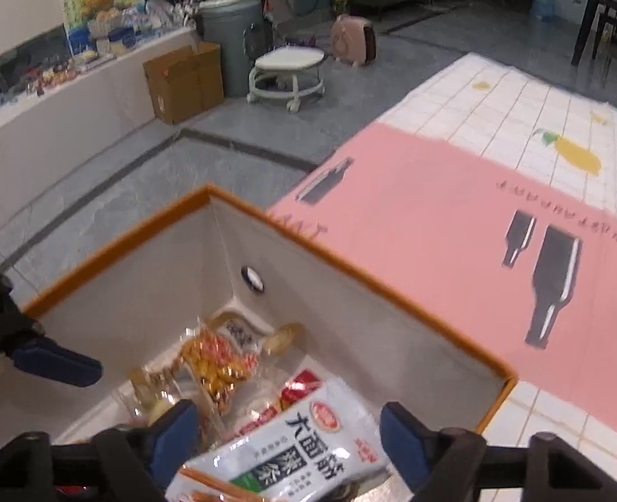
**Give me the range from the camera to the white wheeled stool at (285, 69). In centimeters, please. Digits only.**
139

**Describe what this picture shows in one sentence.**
A robot gripper is over an open box with brown edges that holds packaged snacks, beside a pink and white patterned tablecloth in a room with a grey tiled floor.

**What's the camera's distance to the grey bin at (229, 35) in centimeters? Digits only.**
143

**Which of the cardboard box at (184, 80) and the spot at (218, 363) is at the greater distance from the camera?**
cardboard box

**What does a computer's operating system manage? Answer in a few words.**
Its hardware and software

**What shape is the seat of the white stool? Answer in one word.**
Round

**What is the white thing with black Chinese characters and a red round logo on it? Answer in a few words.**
A snack packet

